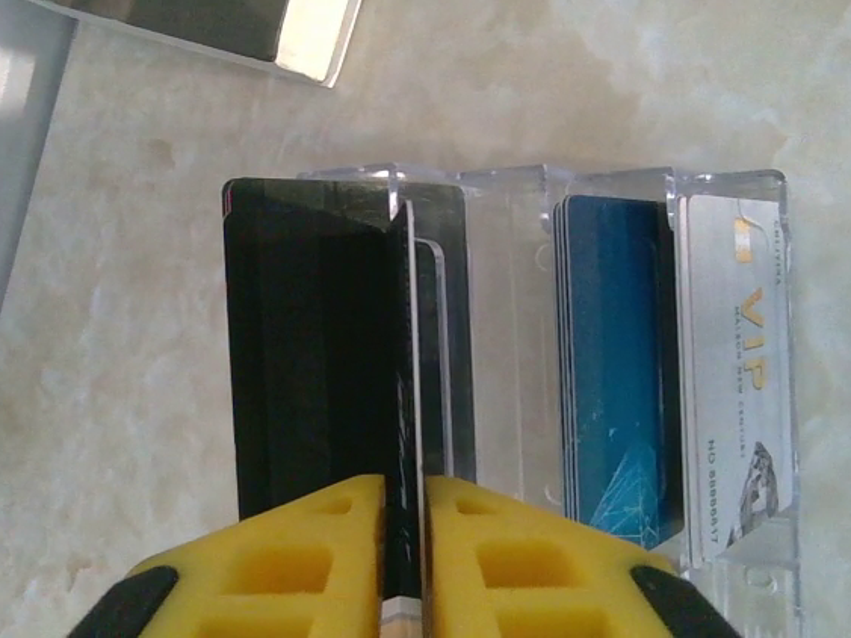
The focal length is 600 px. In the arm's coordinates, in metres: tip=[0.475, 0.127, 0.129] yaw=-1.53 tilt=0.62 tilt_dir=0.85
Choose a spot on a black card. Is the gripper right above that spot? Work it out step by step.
Black card: pixel (312, 351)
Where the gripper would land: (502, 428)
Offset right in the image ≈ -0.028 m
Offset up in the image ≈ 0.020 m
Image right, in the arm's axes = (cos(yaw), sin(yaw)) = (cos(-1.53), sin(-1.53)) = (0.041, -0.999)
Image up, in the arm's axes = (-sin(yaw), cos(yaw)) = (0.999, 0.041)
Move = offset right · image right + offset up · image up = -0.028 · (0.041, -0.999) + 0.020 · (0.999, 0.041) = (0.019, 0.029) m
New position = tip + move = (0.475, 0.127) + (0.019, 0.029) = (0.494, 0.156) m
Length of the move = √(0.019² + 0.029²) = 0.035 m
Lined up (within 0.02 m)? 0.035 ≥ 0.02, so no
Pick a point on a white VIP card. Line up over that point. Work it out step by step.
White VIP card: pixel (739, 366)
Where the gripper would land: (502, 428)
Offset right in the image ≈ 0.049 m
Offset up in the image ≈ 0.011 m
Image right, in the arm's axes = (cos(yaw), sin(yaw)) = (cos(-1.53), sin(-1.53)) = (0.041, -0.999)
Image up, in the arm's axes = (-sin(yaw), cos(yaw)) = (0.999, 0.041)
Move = offset right · image right + offset up · image up = 0.049 · (0.041, -0.999) + 0.011 · (0.999, 0.041) = (0.013, -0.049) m
New position = tip + move = (0.475, 0.127) + (0.013, -0.049) = (0.488, 0.078) m
Length of the move = √(0.013² + (-0.049)²) = 0.051 m
Lined up before the move (within 0.02 m)? 0.051 ≥ 0.02, so no
